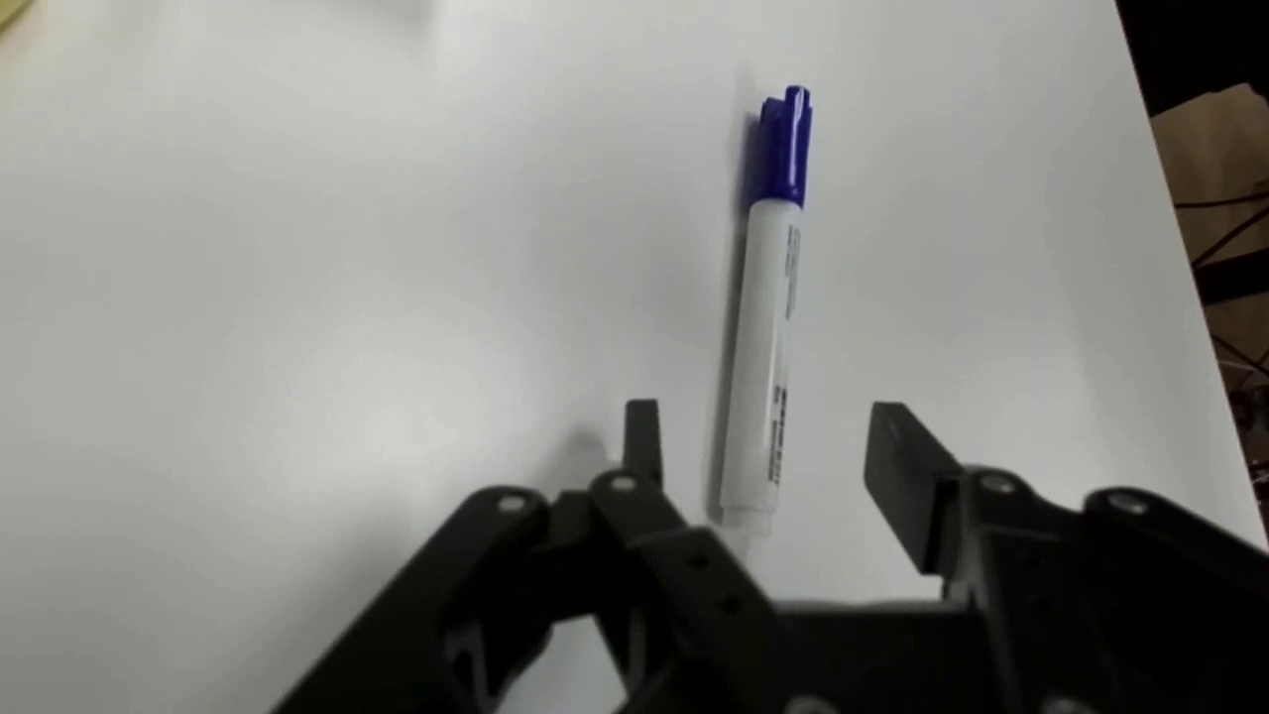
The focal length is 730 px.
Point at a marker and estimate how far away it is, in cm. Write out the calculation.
Position in the image: (768, 289)
Edges: (746, 533), (786, 89)
Apparent size = √((786 - 746)² + (533 - 89)²) = 446 px
True size ≈ 13.3 cm
Distance = focal length × true size / apparent size = 730 × 13.3 / 446 = 21.8 cm
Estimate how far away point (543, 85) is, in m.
0.194
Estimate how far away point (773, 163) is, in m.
0.219
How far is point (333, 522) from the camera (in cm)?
14.8
